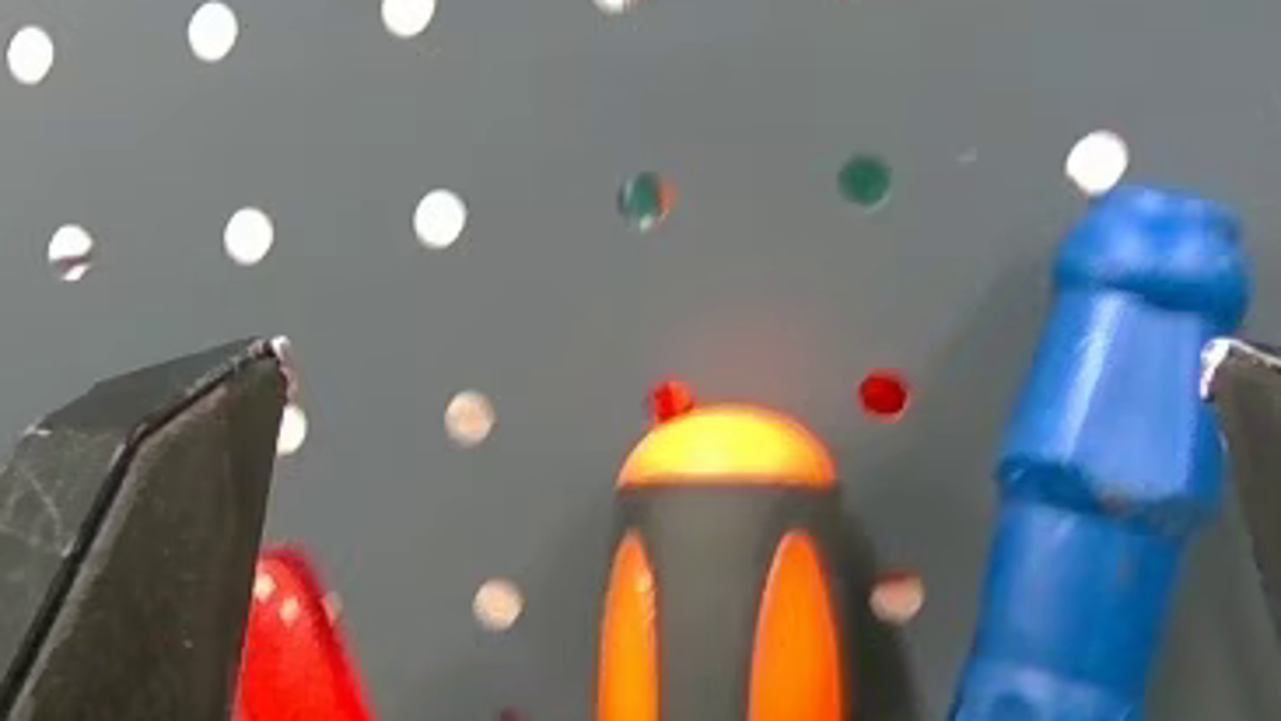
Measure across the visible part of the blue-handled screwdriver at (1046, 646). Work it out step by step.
True size ≈ 1.8 cm
Endpoints: (975, 628), (1148, 672)
Size in the image = sqrt((1148 - 975)^2 + (672 - 628)^2) = 179 px
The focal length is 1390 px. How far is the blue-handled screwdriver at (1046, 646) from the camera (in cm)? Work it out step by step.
Depth = focal length * true size / size in the image = 1390 * 1.8 / 179 = 14.0 cm
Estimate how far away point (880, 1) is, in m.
0.162
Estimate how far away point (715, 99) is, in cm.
16.8
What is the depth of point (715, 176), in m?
0.170
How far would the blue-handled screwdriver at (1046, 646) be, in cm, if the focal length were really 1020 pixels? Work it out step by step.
Depth = focal length * true size / size in the image = 1020 * 1.8 / 179 = 10.3 cm
